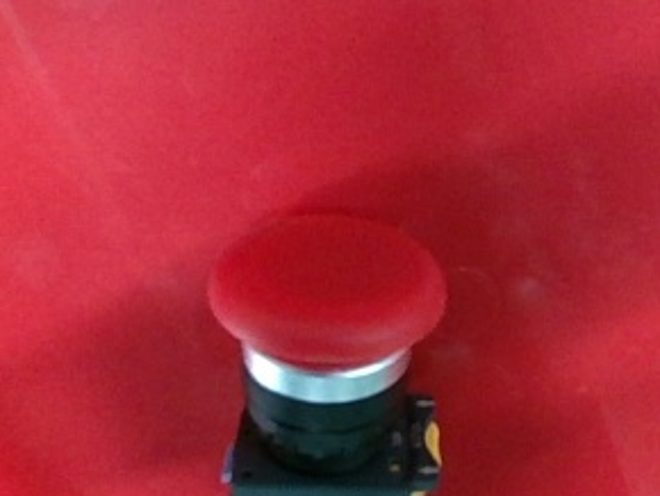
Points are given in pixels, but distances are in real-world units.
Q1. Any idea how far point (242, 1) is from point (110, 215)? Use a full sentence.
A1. Point (110, 215) lies at a distance from point (242, 1) of about 45 millimeters.

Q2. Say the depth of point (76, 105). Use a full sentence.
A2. From where the picture was taken, point (76, 105) is about 152 millimeters away.

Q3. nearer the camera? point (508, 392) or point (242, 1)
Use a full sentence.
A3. In this photo, of point (508, 392) and point (242, 1), the one closer to the camera is point (242, 1).

